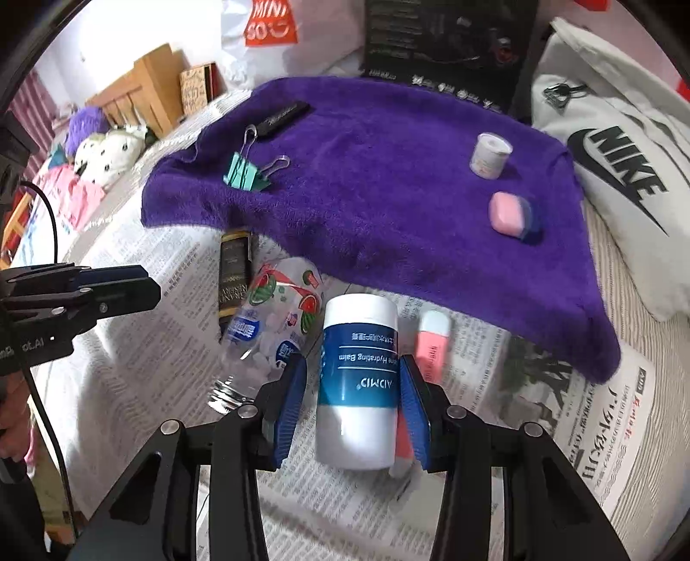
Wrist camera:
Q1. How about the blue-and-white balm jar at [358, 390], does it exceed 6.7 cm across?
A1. no

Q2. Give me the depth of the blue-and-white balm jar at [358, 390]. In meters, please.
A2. I'd say 0.097 m.

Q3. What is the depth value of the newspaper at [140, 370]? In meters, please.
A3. 0.128 m from the camera.

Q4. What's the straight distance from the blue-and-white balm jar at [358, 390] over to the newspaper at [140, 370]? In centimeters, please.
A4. Around 14.6 cm.

